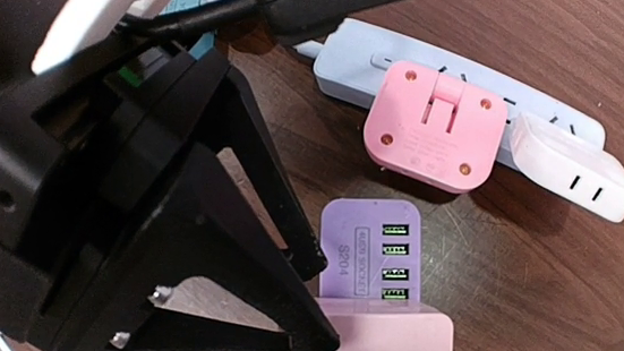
To tow the white plug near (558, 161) farther from the pink adapter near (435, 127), which way should the robot drag it, right or left?
[1] right
[2] left
=> 1
In which direction, right or left, would the white plug travel across the frame if it were taken away from the middle?
[1] left
[2] right
=> 2
Treating the picture as a map oriented with south at the top, which is further south: the purple socket strip or the pink adapter?
[1] the pink adapter
[2] the purple socket strip
=> 1
If the items were listed from top to bottom as they appear in the image, would the white plug come before the purple socket strip?
[1] no
[2] yes
=> 2
